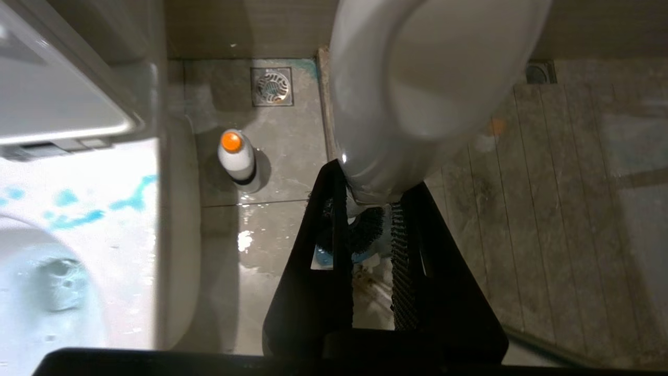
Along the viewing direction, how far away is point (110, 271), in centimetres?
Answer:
approximately 36.6 cm
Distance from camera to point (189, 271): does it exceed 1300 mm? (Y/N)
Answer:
N
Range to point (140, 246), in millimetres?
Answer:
approximately 374 mm
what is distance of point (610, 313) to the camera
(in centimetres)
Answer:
approximately 88.0 cm
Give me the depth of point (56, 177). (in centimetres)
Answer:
approximately 36.6 cm
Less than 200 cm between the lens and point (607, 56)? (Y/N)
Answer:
Y
